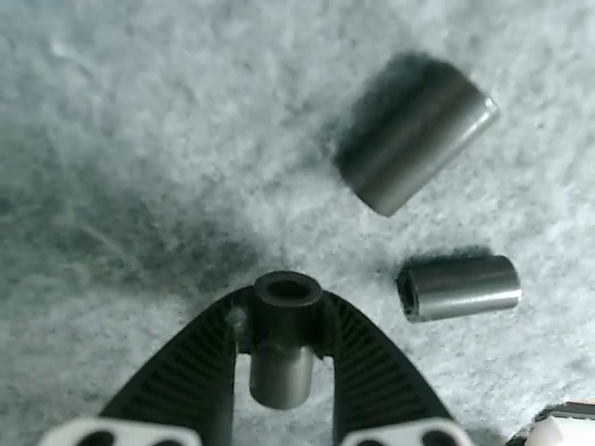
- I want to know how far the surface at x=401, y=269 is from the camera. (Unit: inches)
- about 5 inches
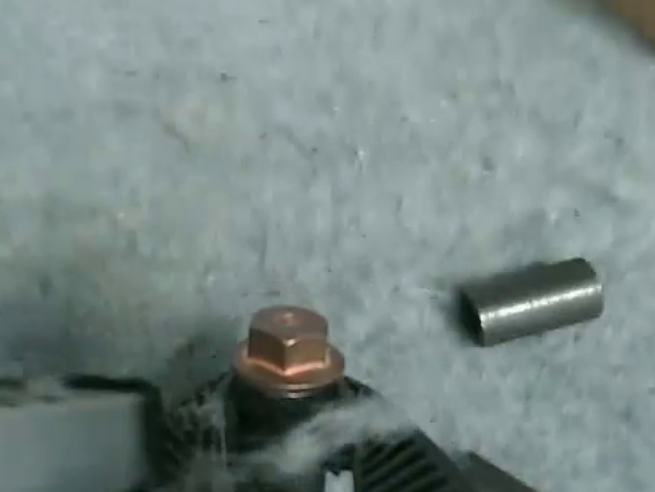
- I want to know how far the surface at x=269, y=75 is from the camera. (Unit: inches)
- about 10 inches
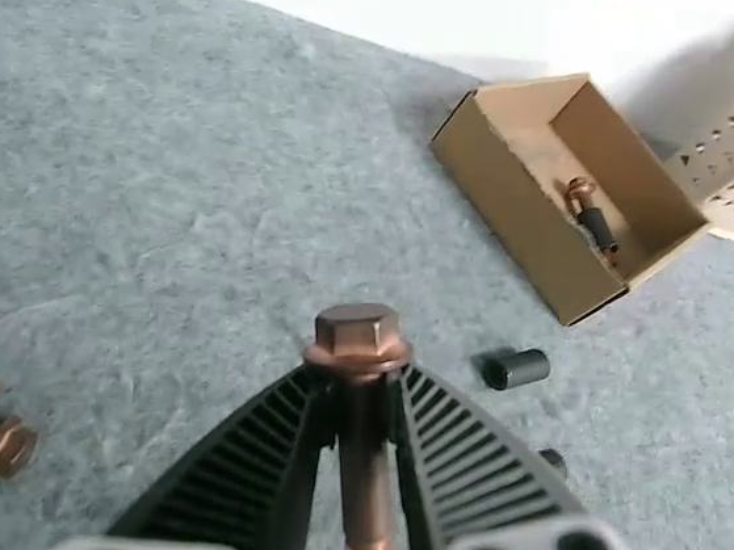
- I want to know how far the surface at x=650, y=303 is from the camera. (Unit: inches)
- about 17 inches
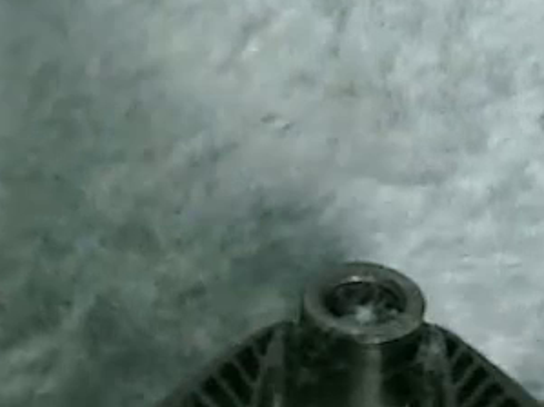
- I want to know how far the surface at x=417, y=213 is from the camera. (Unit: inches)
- about 6 inches
